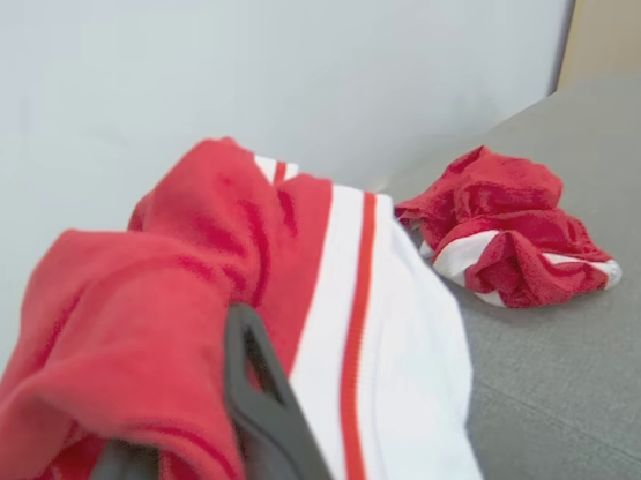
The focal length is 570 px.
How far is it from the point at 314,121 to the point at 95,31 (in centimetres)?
42.4

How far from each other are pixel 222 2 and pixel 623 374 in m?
0.591

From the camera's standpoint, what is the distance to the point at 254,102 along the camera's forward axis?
2.699 ft

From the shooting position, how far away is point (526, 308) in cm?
51.1

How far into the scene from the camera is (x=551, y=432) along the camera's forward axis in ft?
1.442

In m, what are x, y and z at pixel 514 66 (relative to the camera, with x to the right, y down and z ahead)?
(0.445, -0.407, 1.471)

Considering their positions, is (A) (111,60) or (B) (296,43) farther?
(B) (296,43)

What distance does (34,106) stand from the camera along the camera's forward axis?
56.0cm

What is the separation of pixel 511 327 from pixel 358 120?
2.021 ft

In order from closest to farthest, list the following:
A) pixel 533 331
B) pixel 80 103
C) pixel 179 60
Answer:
pixel 533 331 → pixel 80 103 → pixel 179 60

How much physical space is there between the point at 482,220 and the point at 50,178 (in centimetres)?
44.7

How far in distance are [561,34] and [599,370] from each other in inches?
55.52

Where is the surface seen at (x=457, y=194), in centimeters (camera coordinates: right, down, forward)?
(11.8, -3.9, 53.6)

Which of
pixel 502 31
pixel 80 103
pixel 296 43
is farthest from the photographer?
pixel 502 31

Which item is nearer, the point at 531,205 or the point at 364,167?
the point at 531,205

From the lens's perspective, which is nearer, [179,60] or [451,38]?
[179,60]

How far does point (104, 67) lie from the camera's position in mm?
615

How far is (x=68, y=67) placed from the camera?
0.580 meters

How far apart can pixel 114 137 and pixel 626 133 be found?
2.166 ft

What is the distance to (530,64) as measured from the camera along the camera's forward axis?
1551 millimetres

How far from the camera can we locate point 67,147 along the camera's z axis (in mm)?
605

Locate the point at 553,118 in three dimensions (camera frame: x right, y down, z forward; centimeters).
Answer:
(33.0, -17.5, 91.2)

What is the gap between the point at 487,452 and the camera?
452mm
